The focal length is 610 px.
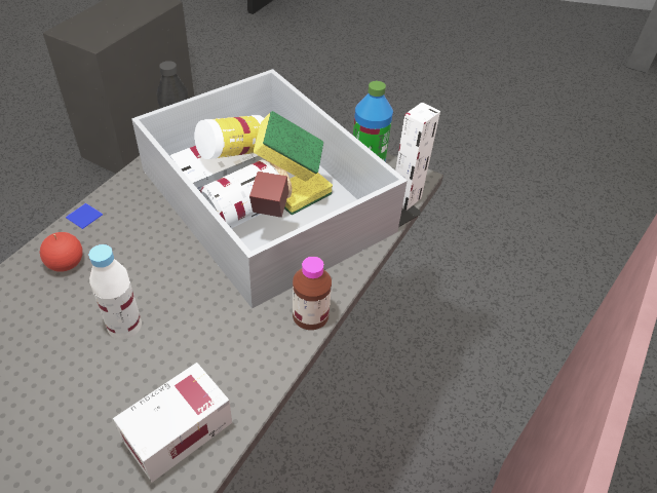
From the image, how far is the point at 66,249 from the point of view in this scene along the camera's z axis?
0.951 m

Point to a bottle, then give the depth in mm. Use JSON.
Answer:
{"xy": [227, 137], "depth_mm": 1008}

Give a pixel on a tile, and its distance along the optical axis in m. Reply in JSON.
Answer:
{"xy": [84, 216], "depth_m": 1.073}

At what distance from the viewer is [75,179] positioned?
2.464 metres

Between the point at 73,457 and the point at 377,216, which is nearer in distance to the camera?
the point at 73,457

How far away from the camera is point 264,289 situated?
94.3cm

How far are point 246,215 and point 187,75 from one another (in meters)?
1.736

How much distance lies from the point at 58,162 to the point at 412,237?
4.923 feet

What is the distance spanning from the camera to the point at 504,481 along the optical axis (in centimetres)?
146.7

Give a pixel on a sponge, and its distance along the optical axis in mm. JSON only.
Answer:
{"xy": [307, 192], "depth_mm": 1105}

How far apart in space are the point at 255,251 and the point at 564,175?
6.831 ft

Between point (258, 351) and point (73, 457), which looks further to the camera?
point (258, 351)

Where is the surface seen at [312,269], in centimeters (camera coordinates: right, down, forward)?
(-2.3, 3.2, 86.0)

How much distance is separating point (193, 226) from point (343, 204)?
275 mm

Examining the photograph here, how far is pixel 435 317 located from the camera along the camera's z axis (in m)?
2.082

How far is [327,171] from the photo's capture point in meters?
1.180

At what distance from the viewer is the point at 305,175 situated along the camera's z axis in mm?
1036

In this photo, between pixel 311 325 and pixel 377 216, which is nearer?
pixel 311 325

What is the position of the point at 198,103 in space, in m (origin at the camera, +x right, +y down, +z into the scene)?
(-0.243, -0.268, 1.137)

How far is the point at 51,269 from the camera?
0.965 metres
